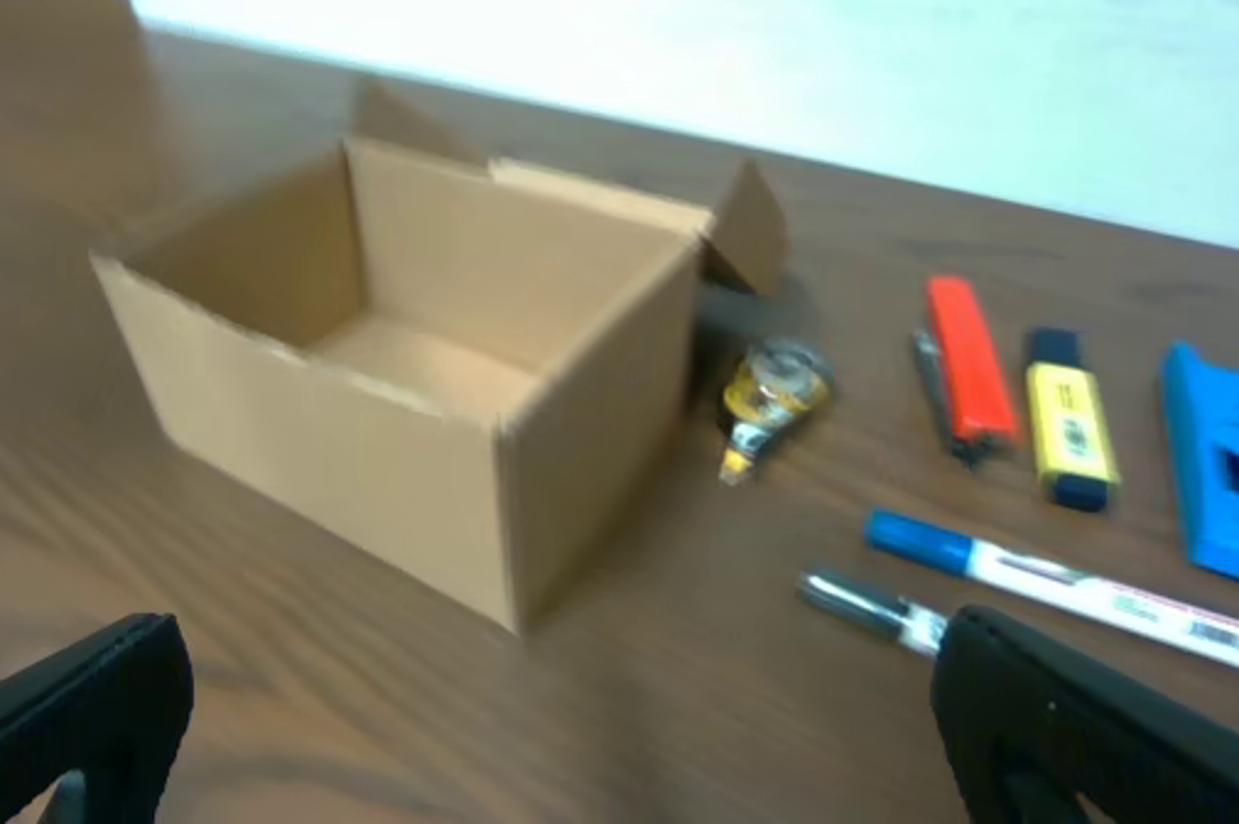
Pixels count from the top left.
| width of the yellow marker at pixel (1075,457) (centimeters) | 3.1 |
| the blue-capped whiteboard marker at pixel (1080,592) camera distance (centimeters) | 28.1 |
